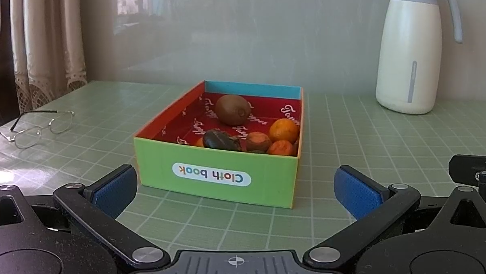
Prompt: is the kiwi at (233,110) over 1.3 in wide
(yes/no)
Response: Yes

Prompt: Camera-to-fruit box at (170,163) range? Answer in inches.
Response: 11.1 in

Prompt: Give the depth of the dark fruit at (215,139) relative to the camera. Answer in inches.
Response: 11.7 in

